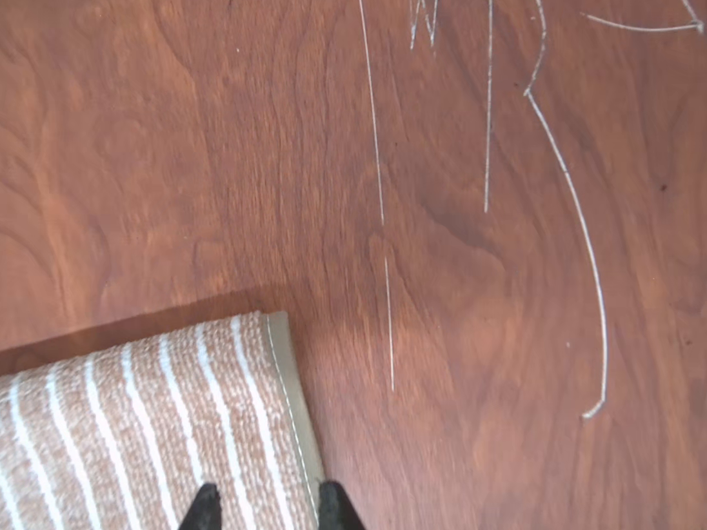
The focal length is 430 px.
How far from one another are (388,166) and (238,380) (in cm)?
9.3

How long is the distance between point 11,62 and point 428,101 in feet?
0.529

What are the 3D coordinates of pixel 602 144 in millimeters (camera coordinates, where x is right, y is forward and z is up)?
(91, 183, 42)

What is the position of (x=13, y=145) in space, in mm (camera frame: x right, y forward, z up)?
(-131, 148, 43)

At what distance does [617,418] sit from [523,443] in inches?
1.42

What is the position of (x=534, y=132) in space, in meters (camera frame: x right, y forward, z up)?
(0.066, 0.179, 0.047)

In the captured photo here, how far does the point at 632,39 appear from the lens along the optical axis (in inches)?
7.29

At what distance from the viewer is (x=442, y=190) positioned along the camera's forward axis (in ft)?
0.568

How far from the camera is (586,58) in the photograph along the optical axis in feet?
0.598

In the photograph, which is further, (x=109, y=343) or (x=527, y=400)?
(x=527, y=400)

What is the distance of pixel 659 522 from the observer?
0.607 ft

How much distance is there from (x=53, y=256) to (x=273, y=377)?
0.313 feet

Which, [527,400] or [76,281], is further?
[527,400]

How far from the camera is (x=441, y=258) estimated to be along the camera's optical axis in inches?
6.81

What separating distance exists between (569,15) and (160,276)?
18.1 centimetres

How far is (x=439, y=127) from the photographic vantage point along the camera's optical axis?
0.568 feet

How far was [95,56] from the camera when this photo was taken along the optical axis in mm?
153

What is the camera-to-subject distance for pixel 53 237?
0.492ft

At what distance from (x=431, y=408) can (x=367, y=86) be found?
117mm

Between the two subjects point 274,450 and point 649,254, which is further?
point 649,254

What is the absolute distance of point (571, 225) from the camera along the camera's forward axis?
18.1 centimetres
